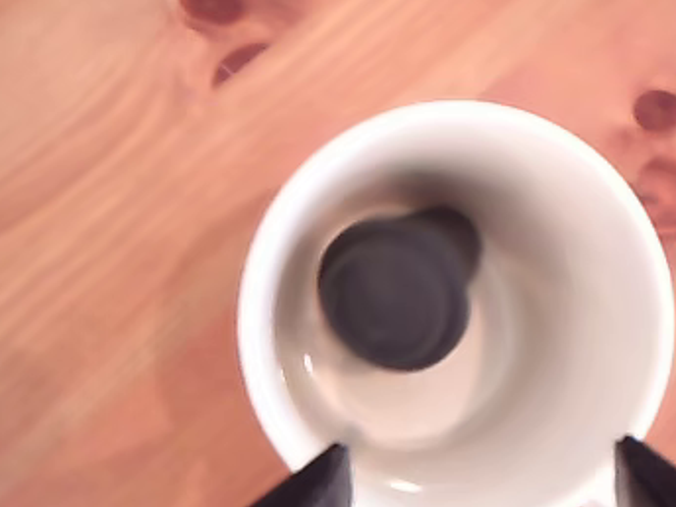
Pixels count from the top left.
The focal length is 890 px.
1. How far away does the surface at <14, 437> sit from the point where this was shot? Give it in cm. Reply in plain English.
The depth of the surface at <14, 437> is 25.6 centimeters.
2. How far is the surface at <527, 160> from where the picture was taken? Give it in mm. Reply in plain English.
Measured from the camera, the surface at <527, 160> is 203 millimeters away.
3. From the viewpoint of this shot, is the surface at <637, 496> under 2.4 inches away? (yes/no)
no
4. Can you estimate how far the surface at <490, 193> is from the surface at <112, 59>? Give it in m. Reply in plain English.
The vector from the surface at <112, 59> to the surface at <490, 193> has a length of 0.120 meters.
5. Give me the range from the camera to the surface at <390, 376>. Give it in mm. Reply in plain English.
The surface at <390, 376> lies at roughly 254 millimeters from the camera.
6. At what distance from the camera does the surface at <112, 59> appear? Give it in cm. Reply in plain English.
Looking through the camera, the surface at <112, 59> is about 27.1 centimeters away.
